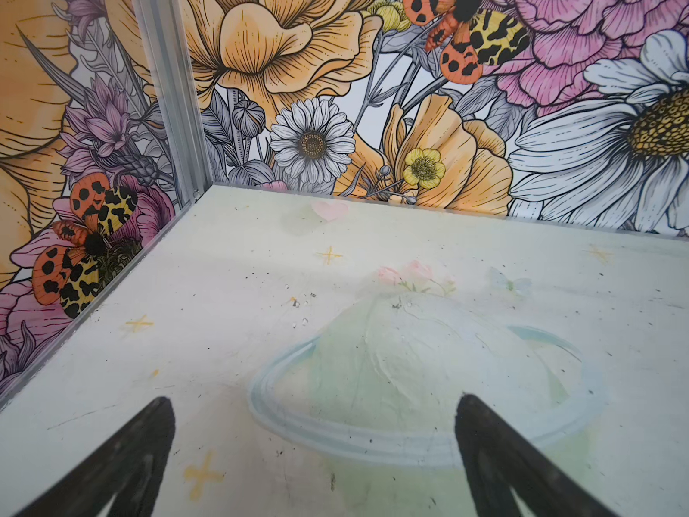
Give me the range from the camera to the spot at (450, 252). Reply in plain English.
The camera is separated from the spot at (450, 252) by 14.2 inches.

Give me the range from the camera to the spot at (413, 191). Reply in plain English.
The camera is separated from the spot at (413, 191) by 18.1 inches.

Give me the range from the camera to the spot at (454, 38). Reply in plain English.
The camera is separated from the spot at (454, 38) by 13.5 inches.

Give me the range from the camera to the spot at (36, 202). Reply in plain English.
The camera is separated from the spot at (36, 202) by 9.2 inches.

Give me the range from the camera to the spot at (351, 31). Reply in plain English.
The camera is separated from the spot at (351, 31) by 13.6 inches.

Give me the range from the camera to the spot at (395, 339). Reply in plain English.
The camera is separated from the spot at (395, 339) by 10.2 inches.

